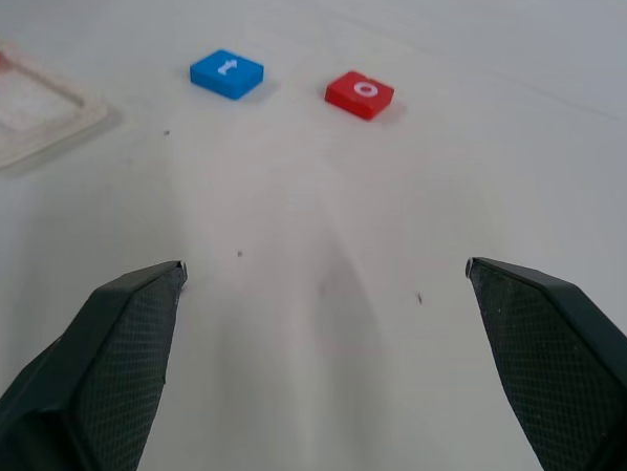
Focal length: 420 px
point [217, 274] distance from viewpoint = 6.4 in
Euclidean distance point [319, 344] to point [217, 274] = 1.9 in
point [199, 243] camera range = 6.7 in
